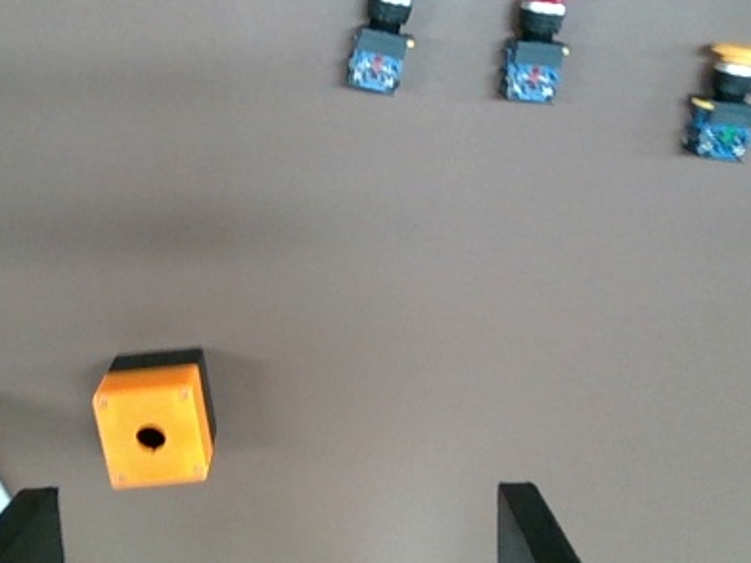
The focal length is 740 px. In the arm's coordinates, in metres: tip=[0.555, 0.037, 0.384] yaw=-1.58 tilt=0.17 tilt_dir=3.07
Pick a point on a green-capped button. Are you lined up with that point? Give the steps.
Green-capped button: pixel (386, 35)
Spot straight below the gripper: (313, 159)
Offset right in the image ≈ 0.049 m
Offset up in the image ≈ 0.087 m
Image right, in the arm's axes = (cos(yaw), sin(yaw)) = (cos(-1.58), sin(-1.58)) = (-0.009, -1.000)
Image up, in the arm's axes = (-sin(yaw), cos(yaw)) = (1.000, -0.009)
Move = offset right · image right + offset up · image up = 0.049 · (-0.009, -1.000) + 0.087 · (1.000, -0.009) = (0.087, -0.050) m
New position = tip + move = (0.555, 0.037) + (0.087, -0.050) = (0.642, -0.013) m
Distance to move = √(0.087² + (-0.050)²) = 0.100 m
Lined up (within 0.02 m)? 0.100 ≥ 0.02, so no
